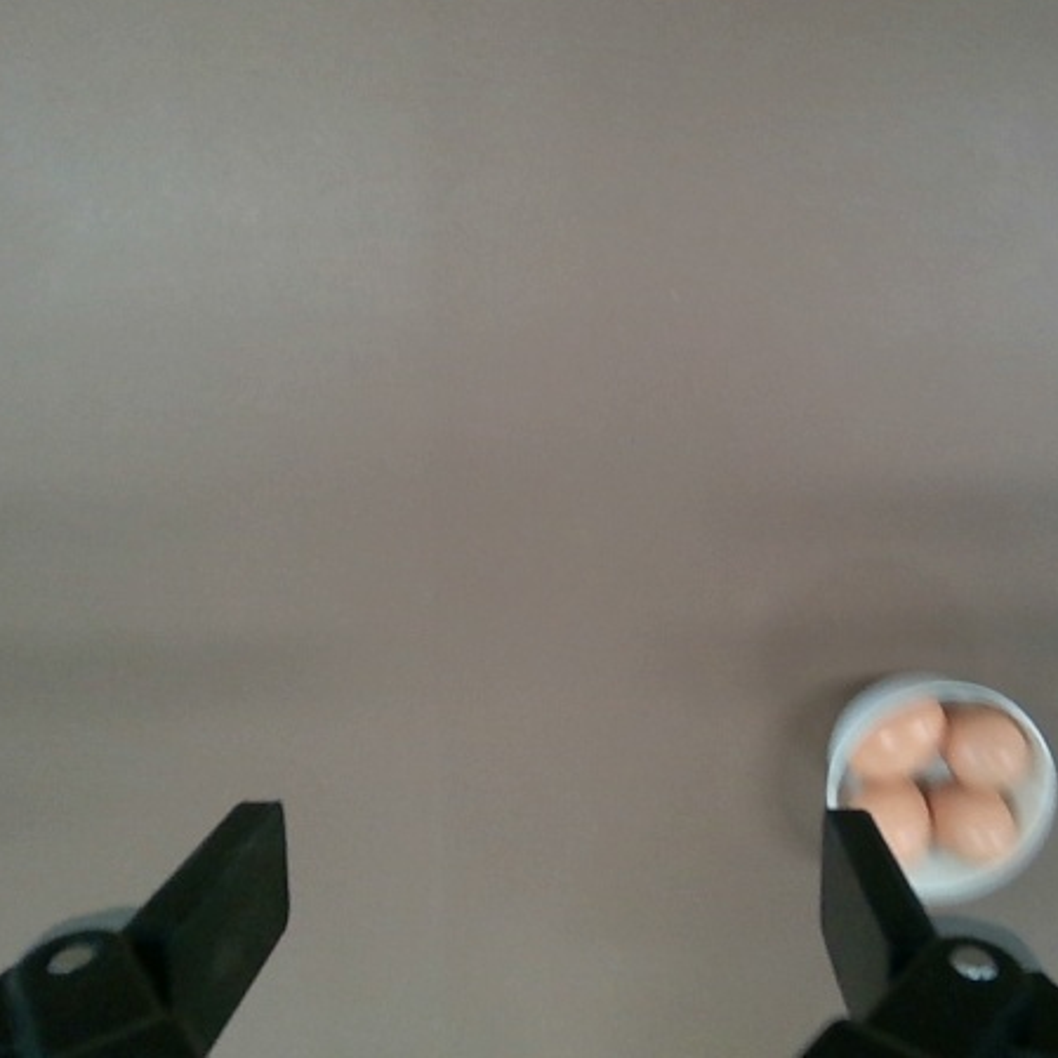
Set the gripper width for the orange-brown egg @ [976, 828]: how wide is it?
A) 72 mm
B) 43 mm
B) 43 mm
